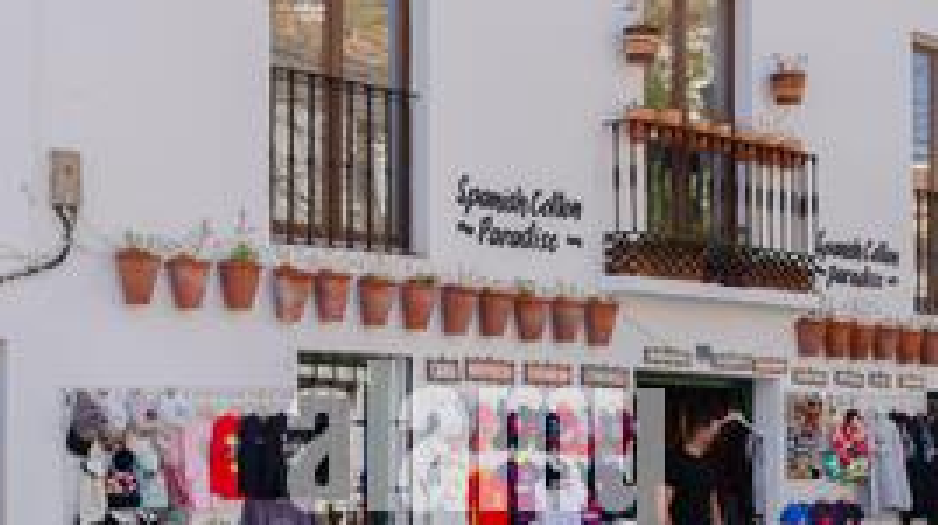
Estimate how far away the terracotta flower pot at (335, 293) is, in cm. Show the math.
Endpoints: (333, 270), (333, 323)
Real span ~ 30.8 cm
Span in the image = 323 - 270 = 53 px
Focal length ~ 1790 px
Distance = focal length * real span / span in the image = 1790 * 30.8 / 53 = 1040.2 cm
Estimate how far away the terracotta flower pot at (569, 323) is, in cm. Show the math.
Endpoints: (565, 296), (565, 343)
Real span ~ 31.5 cm
Span in the image = 343 - 296 = 47 px
Distance = focal length * real span / span in the image = 1790 * 31.5 / 47 = 1199.7 cm
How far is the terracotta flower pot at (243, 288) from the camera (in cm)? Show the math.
Endpoints: (240, 260), (240, 311)
Real span ~ 29.0 cm
Span in the image = 311 - 260 = 51 px
Distance = focal length * real span / span in the image = 1790 * 29.0 / 51 = 1017.8 cm
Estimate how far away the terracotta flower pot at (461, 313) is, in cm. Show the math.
Endpoints: (459, 284), (459, 336)
Real span ~ 32.4 cm
Span in the image = 336 - 284 = 52 px
Distance = focal length * real span / span in the image = 1790 * 32.4 / 52 = 1115.3 cm
